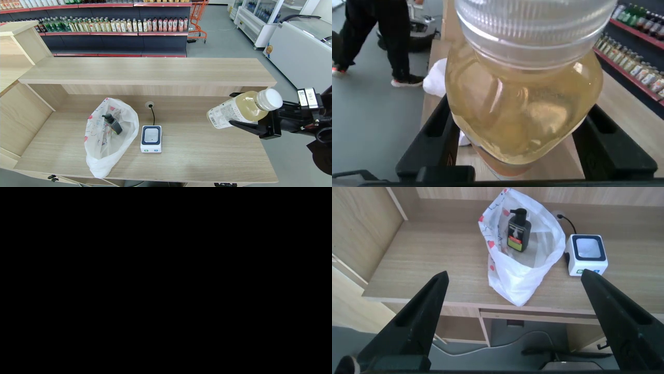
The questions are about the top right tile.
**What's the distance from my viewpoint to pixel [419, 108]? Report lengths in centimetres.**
143 cm, roughly.

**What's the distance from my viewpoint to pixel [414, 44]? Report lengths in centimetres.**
198 cm, roughly.

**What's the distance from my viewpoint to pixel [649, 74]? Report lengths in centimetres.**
92 cm, roughly.

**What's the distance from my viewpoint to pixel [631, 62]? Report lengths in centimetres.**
103 cm, roughly.

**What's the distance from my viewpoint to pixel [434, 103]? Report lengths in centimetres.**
56 cm, roughly.

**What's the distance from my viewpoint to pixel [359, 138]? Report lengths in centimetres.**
112 cm, roughly.

